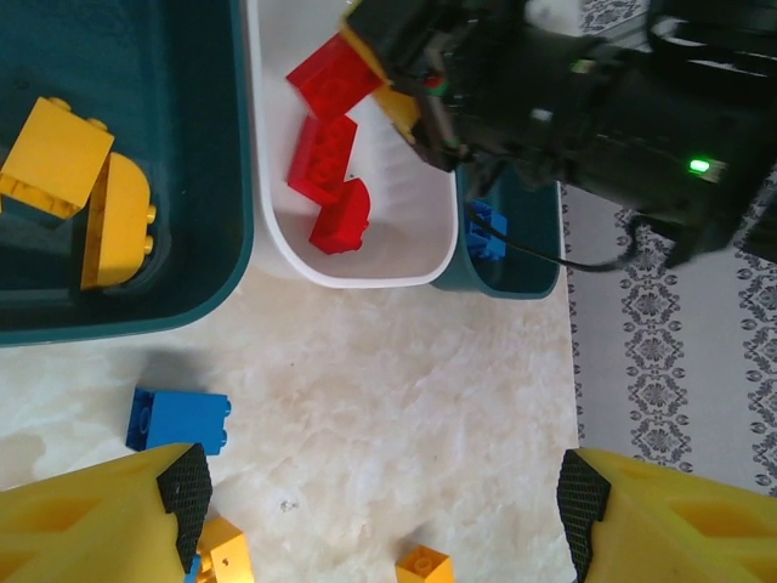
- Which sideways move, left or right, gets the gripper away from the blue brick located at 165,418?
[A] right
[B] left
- A
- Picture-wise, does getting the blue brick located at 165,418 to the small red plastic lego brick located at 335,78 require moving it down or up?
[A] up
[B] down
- A
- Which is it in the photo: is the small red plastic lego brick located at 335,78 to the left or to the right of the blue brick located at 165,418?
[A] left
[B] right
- B
